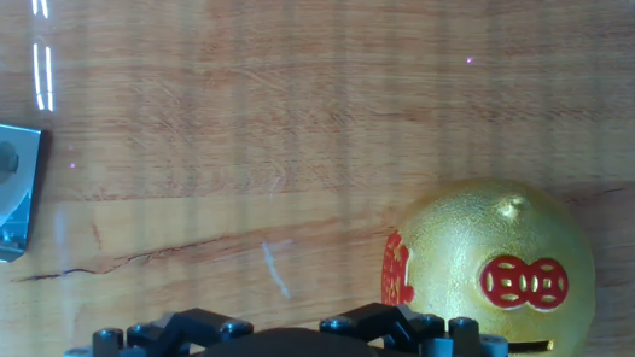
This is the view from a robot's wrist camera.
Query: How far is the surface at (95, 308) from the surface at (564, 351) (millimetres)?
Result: approximately 326 millimetres
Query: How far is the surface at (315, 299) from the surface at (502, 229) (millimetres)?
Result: approximately 162 millimetres
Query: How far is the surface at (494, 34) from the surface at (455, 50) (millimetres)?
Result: approximately 33 millimetres
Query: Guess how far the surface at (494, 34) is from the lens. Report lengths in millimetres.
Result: approximately 431 millimetres
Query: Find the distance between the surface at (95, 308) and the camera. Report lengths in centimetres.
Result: approximately 41.9 centimetres
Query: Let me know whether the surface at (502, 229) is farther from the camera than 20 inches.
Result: no
